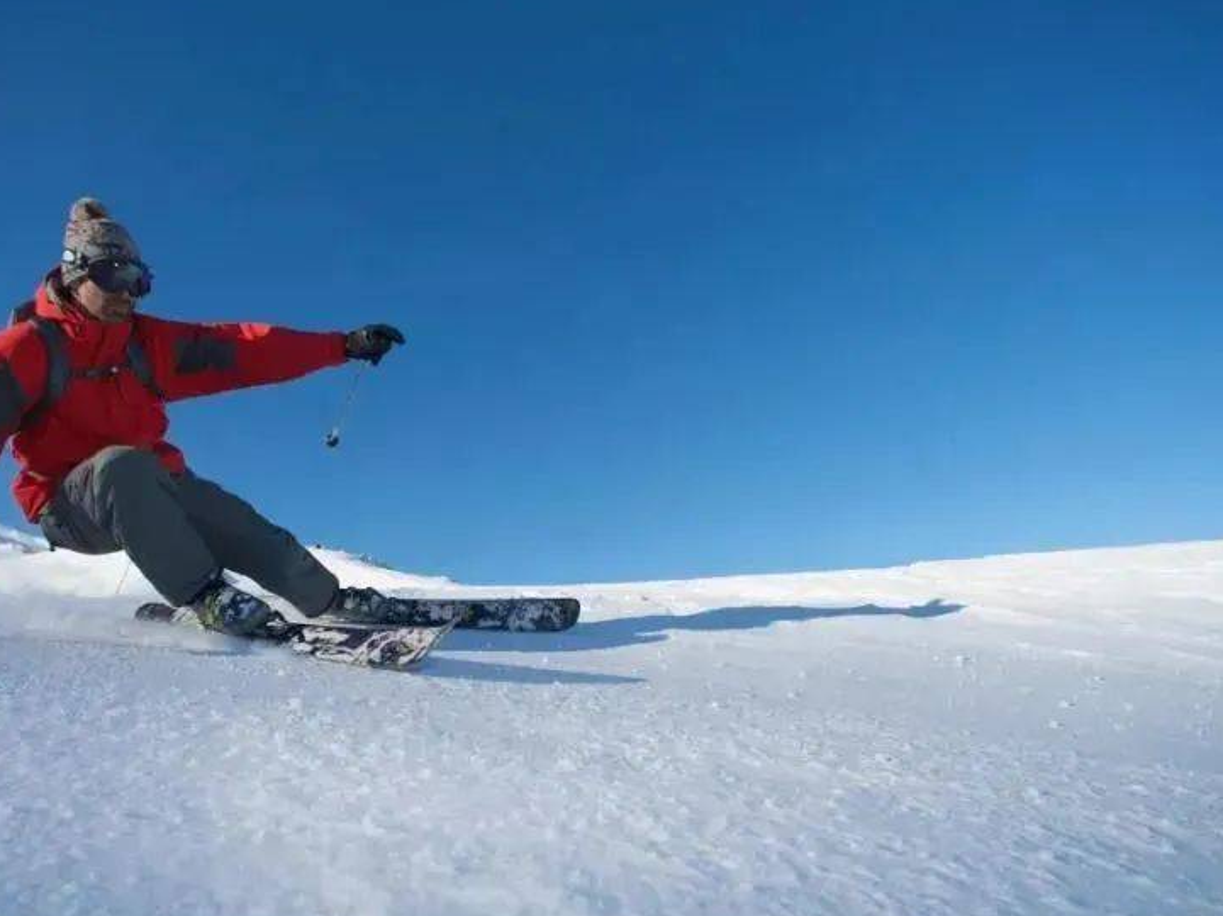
Width of the ski at [335, 640] please.
Options: 0.09 m | 0.14 m
0.09 m
Depth to the gray ski pants, please.
Options: 2.76 m | 5.24 m | 9.95 m | 1.45 m
2.76 m
What distance is the ski at [335, 640] from the camera at?
Options: 1.41 m | 7.85 m | 4.42 m | 2.49 m
2.49 m
Say the depth of the skier.
Options: 3.01 m | 1.69 m | 9.55 m | 5.36 m
3.01 m
